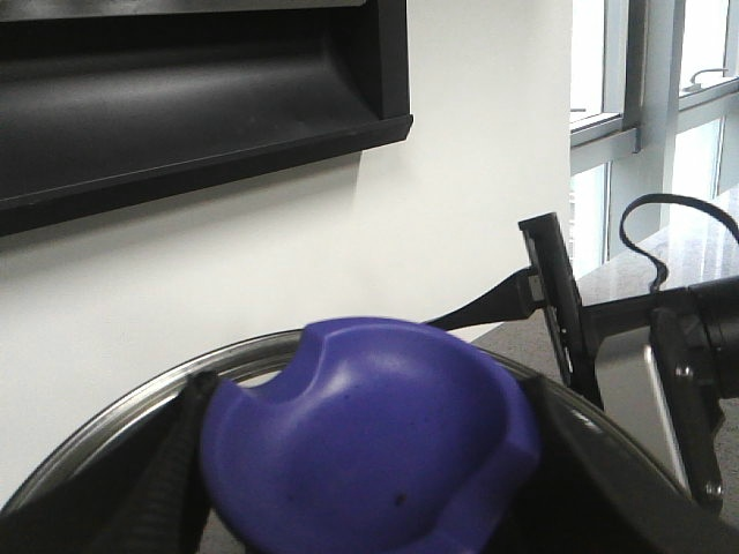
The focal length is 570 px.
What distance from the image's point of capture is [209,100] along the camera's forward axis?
0.429 meters

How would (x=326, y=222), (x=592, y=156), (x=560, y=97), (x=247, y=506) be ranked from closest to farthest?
(x=247, y=506)
(x=326, y=222)
(x=560, y=97)
(x=592, y=156)

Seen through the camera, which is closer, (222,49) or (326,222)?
(222,49)

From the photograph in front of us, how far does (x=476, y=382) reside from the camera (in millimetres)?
94

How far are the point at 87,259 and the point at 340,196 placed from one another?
24.3 centimetres

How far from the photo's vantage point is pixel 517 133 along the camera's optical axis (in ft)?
2.448

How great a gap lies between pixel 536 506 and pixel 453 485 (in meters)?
0.012

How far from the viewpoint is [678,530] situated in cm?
6.1

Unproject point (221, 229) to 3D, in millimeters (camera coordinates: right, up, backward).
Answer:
(-131, 22, -500)

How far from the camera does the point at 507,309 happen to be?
0.307 m

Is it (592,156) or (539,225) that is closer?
(539,225)

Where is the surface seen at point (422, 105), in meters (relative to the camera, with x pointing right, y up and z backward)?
(0.057, 0.163, -0.625)

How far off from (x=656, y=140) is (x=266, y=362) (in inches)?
66.42

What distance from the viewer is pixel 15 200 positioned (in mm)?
333

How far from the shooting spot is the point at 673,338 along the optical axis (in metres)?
0.214

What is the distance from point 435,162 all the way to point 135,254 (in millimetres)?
350

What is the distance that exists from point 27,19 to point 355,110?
0.856ft

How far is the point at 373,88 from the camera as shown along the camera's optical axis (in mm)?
498

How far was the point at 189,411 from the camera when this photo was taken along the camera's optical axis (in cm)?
8.6

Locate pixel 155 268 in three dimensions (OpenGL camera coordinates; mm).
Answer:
(-177, -12, -469)

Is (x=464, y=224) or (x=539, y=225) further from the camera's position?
(x=464, y=224)

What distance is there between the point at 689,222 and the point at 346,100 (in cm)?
87.8

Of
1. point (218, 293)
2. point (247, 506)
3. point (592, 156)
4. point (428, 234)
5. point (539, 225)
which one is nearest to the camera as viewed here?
point (247, 506)
